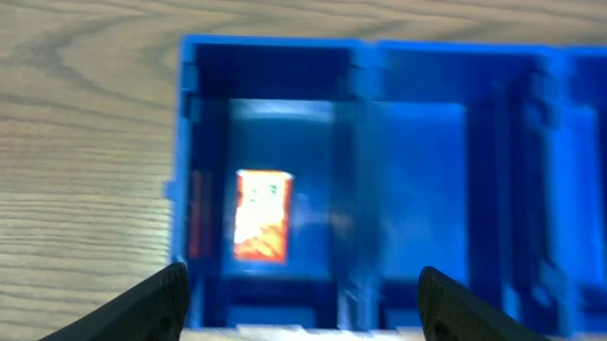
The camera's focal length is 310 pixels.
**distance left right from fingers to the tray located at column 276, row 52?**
left: 16 mm

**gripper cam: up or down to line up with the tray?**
up

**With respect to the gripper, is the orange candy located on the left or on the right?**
left

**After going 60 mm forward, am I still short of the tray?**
yes

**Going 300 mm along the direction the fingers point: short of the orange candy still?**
no

